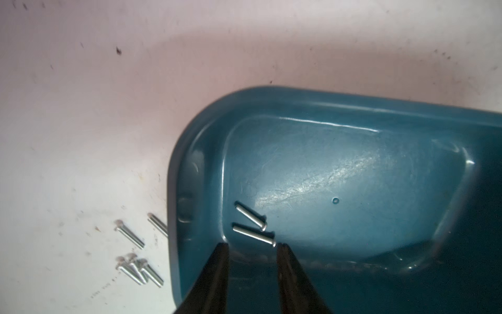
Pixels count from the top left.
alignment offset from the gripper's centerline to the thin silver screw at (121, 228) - 13.0 centimeters to the left / 5.2 centimeters down.
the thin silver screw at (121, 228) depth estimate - 17.4 centimeters.
